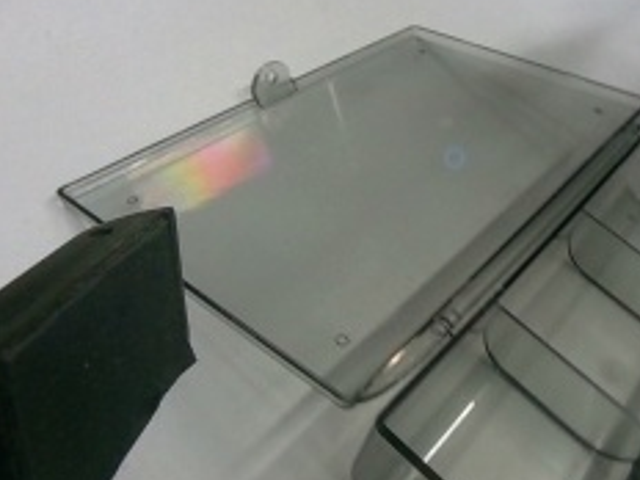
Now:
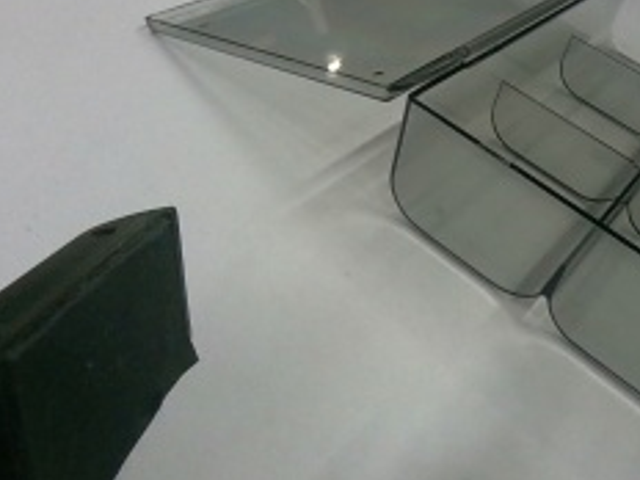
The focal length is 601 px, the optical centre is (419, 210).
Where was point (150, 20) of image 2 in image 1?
[63, 195]
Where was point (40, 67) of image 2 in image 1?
out of view
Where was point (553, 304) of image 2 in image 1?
out of view
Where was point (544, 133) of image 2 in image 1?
[546, 343]
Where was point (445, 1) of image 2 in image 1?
[436, 132]
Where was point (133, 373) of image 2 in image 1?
on the gripper
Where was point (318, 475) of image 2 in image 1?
out of view
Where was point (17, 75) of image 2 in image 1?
out of view
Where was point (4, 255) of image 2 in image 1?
out of view
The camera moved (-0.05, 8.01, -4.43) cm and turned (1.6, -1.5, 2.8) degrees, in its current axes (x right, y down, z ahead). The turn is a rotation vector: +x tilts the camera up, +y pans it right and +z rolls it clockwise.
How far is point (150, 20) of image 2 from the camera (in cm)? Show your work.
In image 1: (63, 195)
Lens distortion: small
Corrected for the turn = (63, 195) rotated by (-1.6, 1.5, -2.8) degrees = (84, 229)
Parallax in y = 229 − 20 = 209 px
Pixels from centre = 229 − 210 = 19 px
Depth = (focal length × move down − pixels from centre × move ahead) ÷ parallax = (601 × 8.01 − 19 × (-4.43)) ÷ 209 = (4814.01 − (-84.17)) ÷ 209 = 4898.18 ÷ 209 = 23.4 cm
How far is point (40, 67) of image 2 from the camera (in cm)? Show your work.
In image 1: out of view, so can't triangulate
Depth ≈ 20.8 cm
